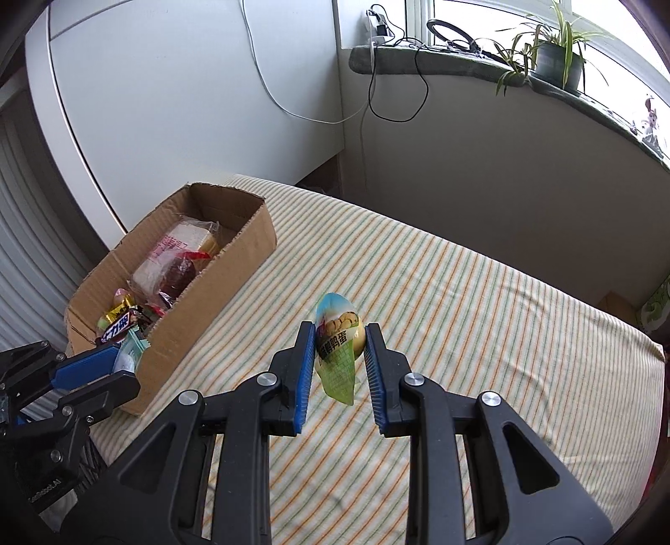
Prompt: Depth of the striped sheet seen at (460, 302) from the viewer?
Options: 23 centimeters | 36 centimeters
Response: 23 centimeters

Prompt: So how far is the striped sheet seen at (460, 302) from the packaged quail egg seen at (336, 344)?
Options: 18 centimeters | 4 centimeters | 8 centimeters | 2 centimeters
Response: 18 centimeters

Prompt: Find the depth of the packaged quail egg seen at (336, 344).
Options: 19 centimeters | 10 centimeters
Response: 10 centimeters

